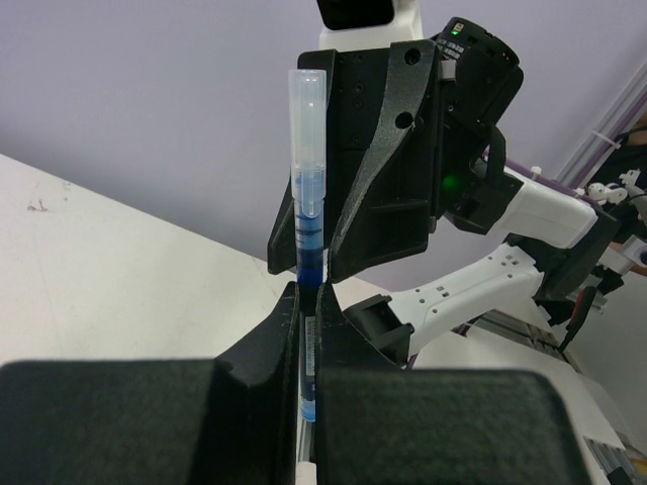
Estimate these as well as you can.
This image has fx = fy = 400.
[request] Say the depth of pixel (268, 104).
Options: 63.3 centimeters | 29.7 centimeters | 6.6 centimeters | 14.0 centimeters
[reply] 63.3 centimeters
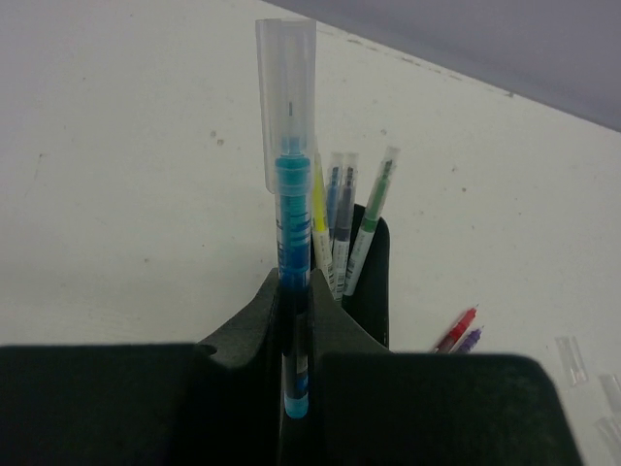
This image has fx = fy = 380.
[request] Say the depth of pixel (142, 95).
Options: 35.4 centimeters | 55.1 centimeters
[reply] 35.4 centimeters
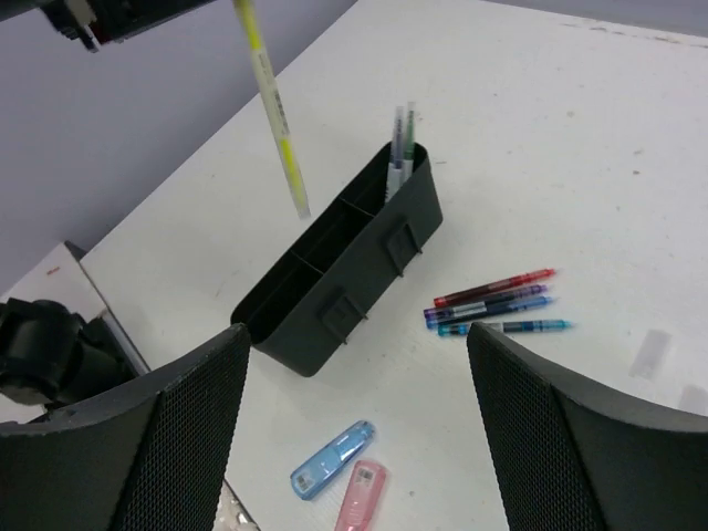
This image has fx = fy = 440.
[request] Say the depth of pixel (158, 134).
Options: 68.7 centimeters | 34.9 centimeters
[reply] 68.7 centimeters
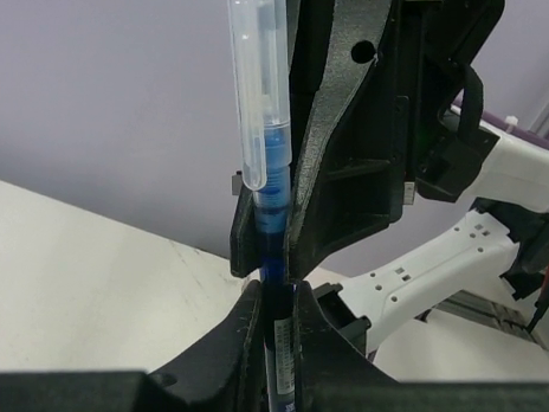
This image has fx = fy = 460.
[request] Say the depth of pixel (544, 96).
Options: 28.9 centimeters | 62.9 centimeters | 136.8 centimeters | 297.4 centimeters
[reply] 62.9 centimeters
